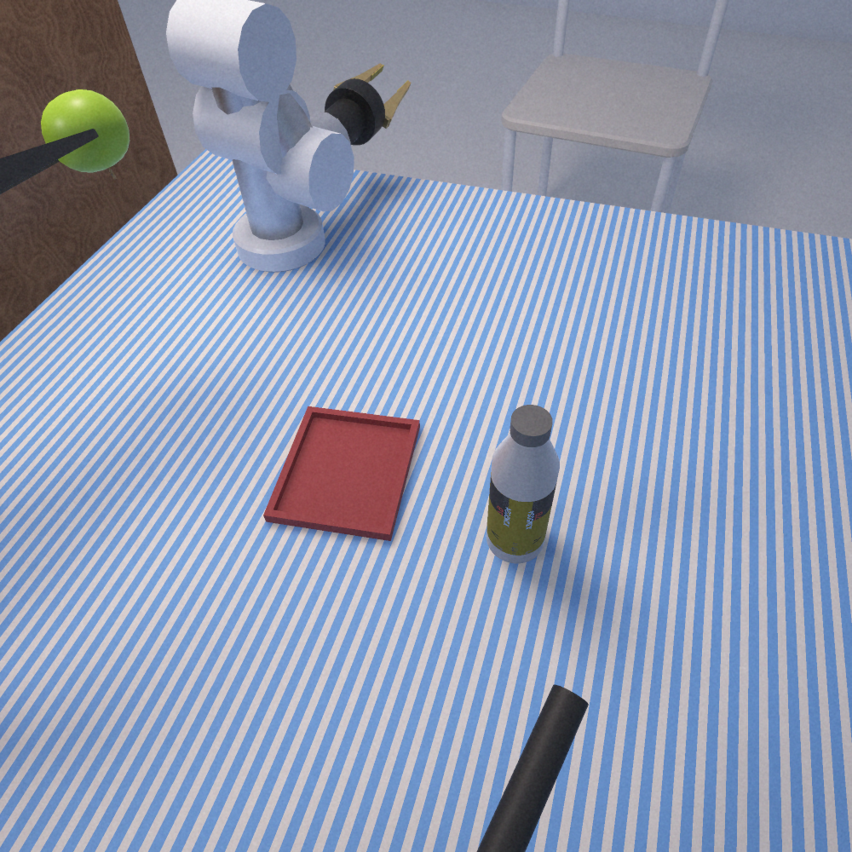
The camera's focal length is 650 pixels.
Q: Distance to the tray near (345,473) exceeds distance to the bottle near (522,486) by how much? I need it in mm. Number only.
A: 155
Q: How much larger is the depth of point (299,185) than that of point (302,505)? I need it in mm. Number only.
A: 145
Q: what depth is point (329,223) at
I need it in mm. Number only.
A: 939
Q: What's the camera depth reading for point (342,445)? I need it in mm. Number only.
A: 672
